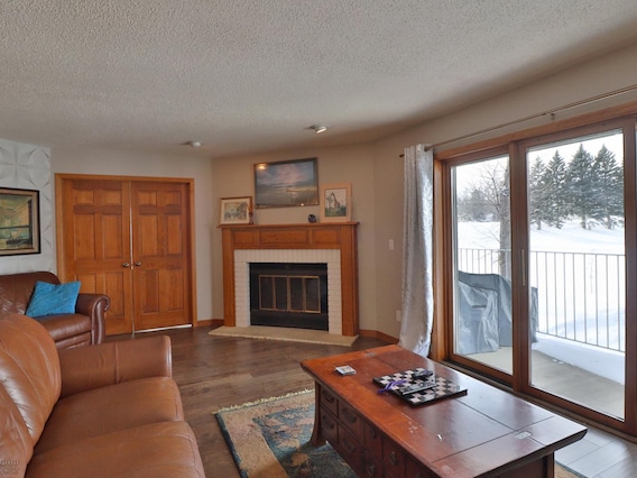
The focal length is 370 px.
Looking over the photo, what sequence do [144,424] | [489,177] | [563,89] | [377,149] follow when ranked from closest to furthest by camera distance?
[144,424], [563,89], [489,177], [377,149]

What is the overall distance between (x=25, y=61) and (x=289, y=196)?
294cm

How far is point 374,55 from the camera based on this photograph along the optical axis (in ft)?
7.24

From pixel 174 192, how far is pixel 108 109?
197 cm

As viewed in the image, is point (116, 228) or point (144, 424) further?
point (116, 228)

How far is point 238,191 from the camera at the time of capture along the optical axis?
4.95 m

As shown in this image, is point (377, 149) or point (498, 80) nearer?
point (498, 80)

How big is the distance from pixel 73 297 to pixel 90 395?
2.30 meters

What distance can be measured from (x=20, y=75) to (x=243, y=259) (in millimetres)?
2973

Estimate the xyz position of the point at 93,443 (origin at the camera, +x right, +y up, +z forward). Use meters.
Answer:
(-0.84, -0.76, 1.37)

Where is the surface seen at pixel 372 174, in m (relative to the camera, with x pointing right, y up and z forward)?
(0.64, 0.76, 4.41)

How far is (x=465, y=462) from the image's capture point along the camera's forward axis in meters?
1.21

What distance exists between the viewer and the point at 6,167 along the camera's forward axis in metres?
3.87

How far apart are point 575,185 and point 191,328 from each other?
14.6 feet

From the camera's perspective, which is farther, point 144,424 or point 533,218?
point 533,218

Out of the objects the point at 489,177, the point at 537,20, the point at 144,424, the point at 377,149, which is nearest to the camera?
the point at 144,424

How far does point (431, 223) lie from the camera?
3.45 metres

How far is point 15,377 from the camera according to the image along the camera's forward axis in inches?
57.0

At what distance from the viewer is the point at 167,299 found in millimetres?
4916

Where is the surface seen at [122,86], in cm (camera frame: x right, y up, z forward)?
(-136, 106, 256)

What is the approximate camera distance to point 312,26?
1874 millimetres

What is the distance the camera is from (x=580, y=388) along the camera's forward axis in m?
2.58

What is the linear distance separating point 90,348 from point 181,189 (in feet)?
10.4
